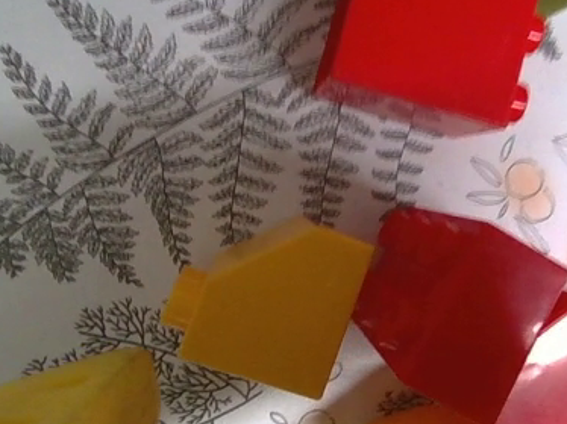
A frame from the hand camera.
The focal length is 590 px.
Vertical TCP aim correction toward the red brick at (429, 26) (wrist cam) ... up
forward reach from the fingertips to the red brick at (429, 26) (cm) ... 4.9
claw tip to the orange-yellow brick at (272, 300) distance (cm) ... 2.7
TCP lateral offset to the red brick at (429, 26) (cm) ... right by 1.2
